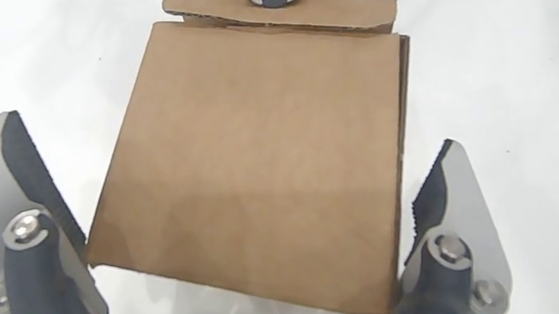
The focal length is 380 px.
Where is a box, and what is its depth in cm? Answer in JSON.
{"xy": [255, 171], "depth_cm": 10.3}
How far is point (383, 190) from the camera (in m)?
0.099
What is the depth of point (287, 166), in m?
0.103
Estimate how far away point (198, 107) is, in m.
0.113
